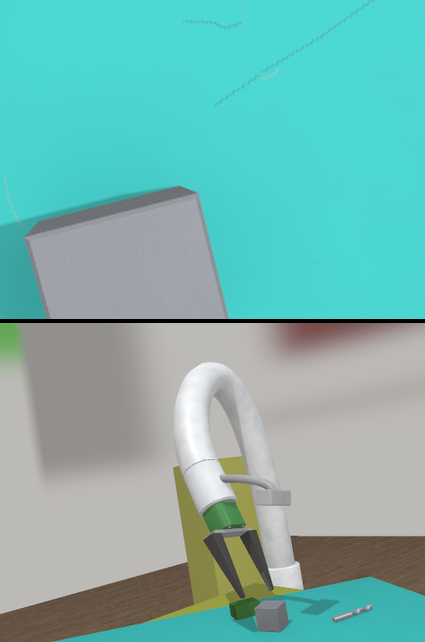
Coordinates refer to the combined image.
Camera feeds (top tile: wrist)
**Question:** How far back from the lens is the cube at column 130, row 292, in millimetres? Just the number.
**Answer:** 146

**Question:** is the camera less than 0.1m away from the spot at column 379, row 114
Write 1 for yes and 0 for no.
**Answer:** 0

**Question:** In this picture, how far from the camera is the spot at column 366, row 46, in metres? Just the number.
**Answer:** 0.191

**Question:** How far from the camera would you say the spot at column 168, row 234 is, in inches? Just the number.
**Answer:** 5.8

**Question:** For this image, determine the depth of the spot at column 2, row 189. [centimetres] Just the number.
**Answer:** 17.7

